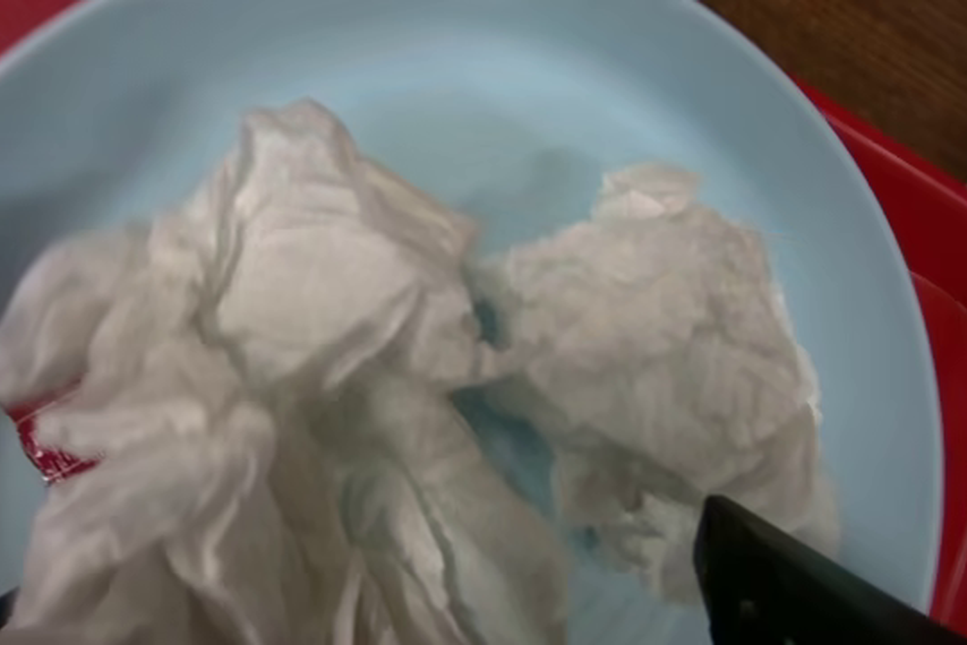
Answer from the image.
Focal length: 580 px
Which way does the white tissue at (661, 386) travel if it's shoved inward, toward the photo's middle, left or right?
Left
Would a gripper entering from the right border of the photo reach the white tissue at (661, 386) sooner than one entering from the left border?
Yes
